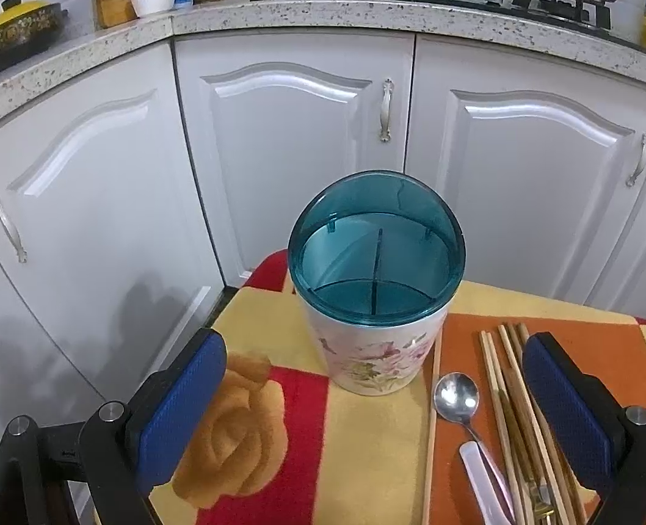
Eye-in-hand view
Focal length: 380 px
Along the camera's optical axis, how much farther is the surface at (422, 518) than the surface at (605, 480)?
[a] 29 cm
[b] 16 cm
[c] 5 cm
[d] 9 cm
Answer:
[b] 16 cm
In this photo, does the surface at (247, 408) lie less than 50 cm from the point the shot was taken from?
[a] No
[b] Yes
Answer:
[b] Yes
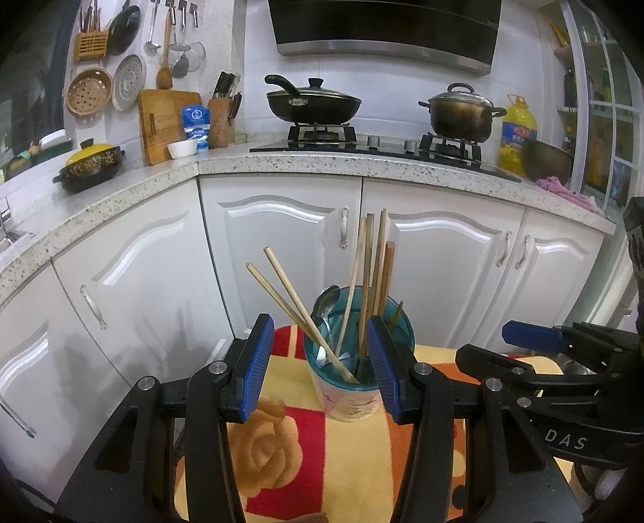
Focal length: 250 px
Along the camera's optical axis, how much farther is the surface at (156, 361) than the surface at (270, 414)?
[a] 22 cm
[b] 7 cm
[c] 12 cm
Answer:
[a] 22 cm
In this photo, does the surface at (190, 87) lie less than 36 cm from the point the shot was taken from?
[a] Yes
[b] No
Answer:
[b] No
